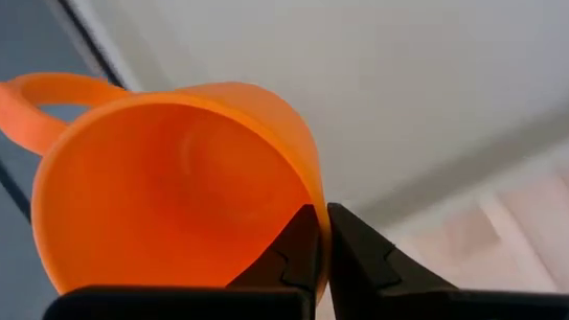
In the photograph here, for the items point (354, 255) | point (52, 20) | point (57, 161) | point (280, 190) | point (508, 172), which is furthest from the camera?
point (52, 20)

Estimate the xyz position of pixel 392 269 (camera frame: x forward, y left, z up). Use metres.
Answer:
(0.065, -0.021, -0.021)

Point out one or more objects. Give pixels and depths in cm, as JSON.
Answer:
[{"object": "handle", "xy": [29, 105], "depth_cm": 11.1}]

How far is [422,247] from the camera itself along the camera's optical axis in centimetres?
22.5

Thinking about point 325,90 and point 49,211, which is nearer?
point 49,211

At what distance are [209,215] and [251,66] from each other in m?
0.111

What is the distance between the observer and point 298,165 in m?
0.091

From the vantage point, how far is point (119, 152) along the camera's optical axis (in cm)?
12.7

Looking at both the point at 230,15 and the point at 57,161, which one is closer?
the point at 57,161

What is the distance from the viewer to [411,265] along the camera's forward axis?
68mm

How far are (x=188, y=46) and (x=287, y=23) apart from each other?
7.0 cm

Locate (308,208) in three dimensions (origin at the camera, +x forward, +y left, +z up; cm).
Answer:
(10.3, -0.7, -1.5)

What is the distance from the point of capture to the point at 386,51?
20.6 cm

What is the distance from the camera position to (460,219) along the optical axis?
0.710ft

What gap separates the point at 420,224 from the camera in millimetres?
202

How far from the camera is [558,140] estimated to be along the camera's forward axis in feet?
0.585

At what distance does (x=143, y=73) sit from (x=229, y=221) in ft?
0.432

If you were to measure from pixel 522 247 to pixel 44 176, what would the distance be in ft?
0.821
